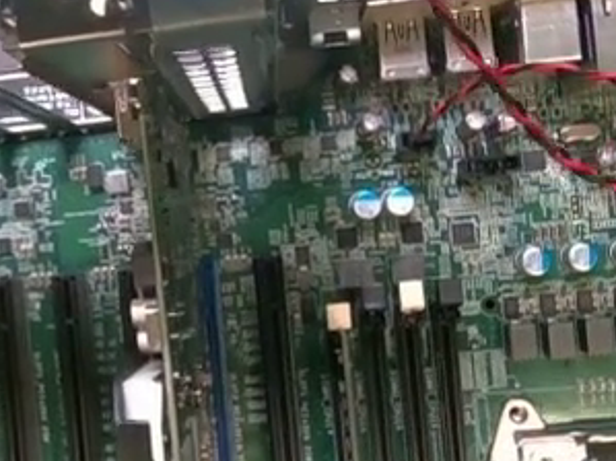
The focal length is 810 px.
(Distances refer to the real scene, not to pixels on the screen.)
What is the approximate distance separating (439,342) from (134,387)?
101 mm

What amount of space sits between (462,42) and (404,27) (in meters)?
0.02

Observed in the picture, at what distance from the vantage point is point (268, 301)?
0.24 metres

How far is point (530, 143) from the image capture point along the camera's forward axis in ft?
0.82

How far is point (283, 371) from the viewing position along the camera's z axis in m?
0.24

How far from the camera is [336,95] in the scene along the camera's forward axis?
0.25 m

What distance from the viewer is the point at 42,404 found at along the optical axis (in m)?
0.25

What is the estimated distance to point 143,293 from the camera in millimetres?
187

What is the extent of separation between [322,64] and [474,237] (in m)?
0.07

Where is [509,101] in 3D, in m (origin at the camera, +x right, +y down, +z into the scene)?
(0.056, -0.037, 0.242)

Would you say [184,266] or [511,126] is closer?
[184,266]

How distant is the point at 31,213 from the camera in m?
0.24

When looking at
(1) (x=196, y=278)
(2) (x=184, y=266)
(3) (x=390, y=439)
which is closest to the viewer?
(2) (x=184, y=266)

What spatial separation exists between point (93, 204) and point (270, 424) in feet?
0.28

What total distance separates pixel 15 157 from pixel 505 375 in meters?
0.16

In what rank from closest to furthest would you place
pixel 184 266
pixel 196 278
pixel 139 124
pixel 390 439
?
pixel 139 124, pixel 184 266, pixel 196 278, pixel 390 439

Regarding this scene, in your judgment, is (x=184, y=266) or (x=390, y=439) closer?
(x=184, y=266)

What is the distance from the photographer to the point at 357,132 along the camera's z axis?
247 millimetres

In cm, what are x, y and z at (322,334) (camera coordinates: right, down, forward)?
(0.4, 3.1, 24.8)

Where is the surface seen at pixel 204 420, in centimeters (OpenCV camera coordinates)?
(-2.7, 5.0, 21.0)

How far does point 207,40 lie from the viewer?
148 millimetres

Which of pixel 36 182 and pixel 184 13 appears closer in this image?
pixel 184 13

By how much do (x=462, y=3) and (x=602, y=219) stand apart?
77 mm
